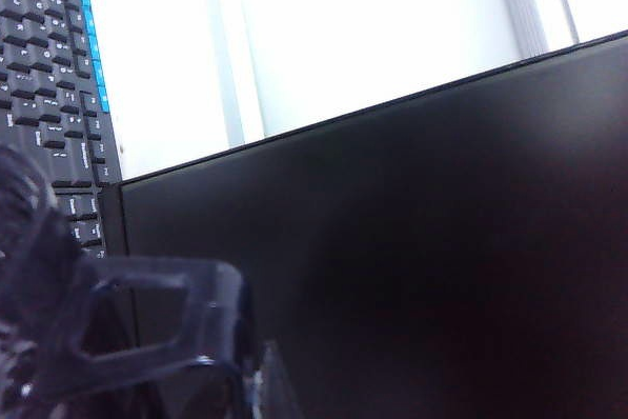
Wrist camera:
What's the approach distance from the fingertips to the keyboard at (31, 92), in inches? 9.8 inches
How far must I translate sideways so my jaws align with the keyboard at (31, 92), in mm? 184 millimetres left
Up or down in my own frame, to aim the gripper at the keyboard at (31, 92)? down
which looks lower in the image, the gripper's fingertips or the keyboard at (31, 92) the gripper's fingertips
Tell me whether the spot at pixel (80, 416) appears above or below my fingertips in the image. below
